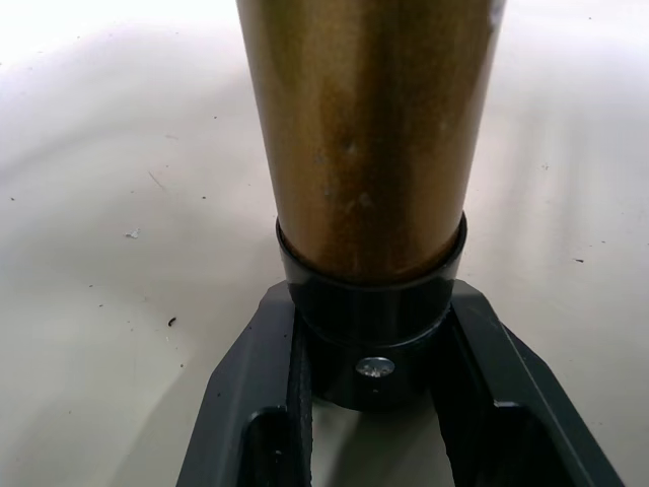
What's the z-distance of pixel (x=79, y=362) from the camera?
about 9.4cm
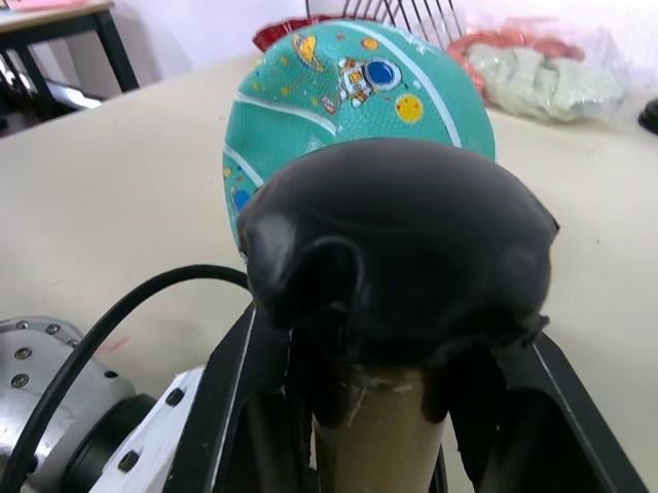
What's the z-distance of pixel (x=466, y=450) from the camera?
about 7.1cm
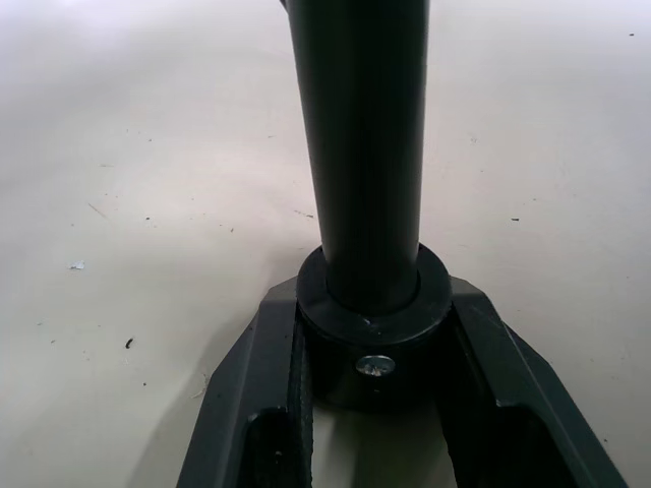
What's the z-distance of pixel (x=498, y=266) from the camera?
about 11.3cm
